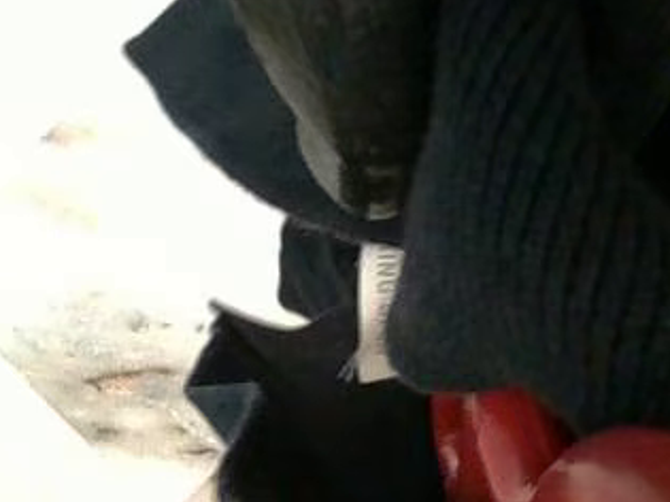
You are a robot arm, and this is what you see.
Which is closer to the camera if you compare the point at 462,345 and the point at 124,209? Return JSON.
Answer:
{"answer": "point at 462,345"}
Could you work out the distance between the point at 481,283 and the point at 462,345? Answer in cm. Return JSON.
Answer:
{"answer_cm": 0.8}
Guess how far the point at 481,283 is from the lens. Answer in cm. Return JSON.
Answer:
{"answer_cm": 6.1}
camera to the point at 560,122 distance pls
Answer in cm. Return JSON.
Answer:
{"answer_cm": 5.4}
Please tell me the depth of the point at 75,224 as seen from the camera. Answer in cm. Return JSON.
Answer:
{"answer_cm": 77.0}
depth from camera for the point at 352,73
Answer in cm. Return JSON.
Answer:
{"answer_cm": 6.0}
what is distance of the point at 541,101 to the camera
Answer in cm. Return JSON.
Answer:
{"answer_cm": 5.4}
